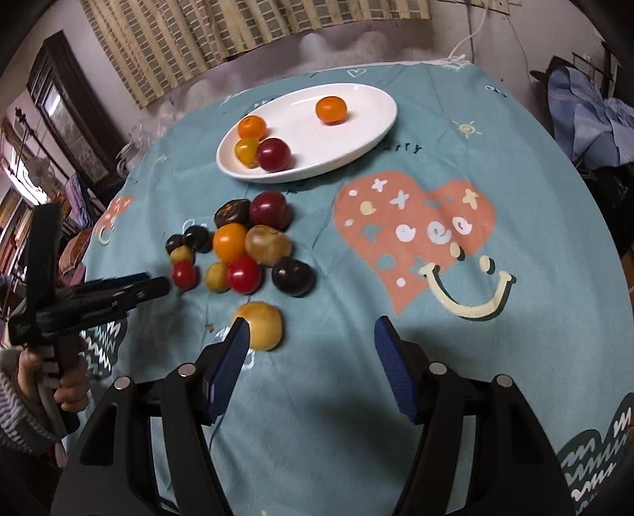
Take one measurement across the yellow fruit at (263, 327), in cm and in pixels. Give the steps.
Physical span ≈ 3.7 cm
Endpoints: (248, 302), (275, 346)
Apparent span = sqrt((275 - 248)^2 + (346 - 302)^2) = 52 px
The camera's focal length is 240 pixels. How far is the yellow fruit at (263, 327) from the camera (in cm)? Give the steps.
Depth = focal length * physical span / apparent span = 240 * 3.7 / 52 = 17.1 cm
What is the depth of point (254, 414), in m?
0.150
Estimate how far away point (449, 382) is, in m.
0.064
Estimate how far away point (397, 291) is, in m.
0.171
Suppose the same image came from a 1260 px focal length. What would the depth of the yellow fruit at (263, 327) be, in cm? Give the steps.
Depth = focal length * physical span / apparent span = 1260 * 3.7 / 52 = 89.7 cm
